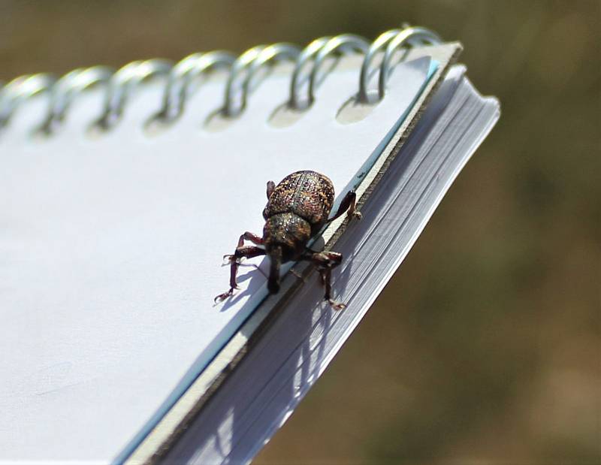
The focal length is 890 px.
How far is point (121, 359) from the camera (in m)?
0.084
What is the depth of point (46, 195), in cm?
12.6
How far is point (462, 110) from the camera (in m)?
0.099
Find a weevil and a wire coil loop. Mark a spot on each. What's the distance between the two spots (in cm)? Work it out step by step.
Weevil: at (294, 229), depth ≈ 9.2 cm
Wire coil loop: at (186, 80), depth ≈ 13.1 cm
Difference in the image plane ≈ 2.7 cm
Depth difference = 13.1 - 9.2 = 3.9 cm
Distance = √(difference in the image plane² + depth difference²) = √(2.7² + 3.9²) = 4.7 cm
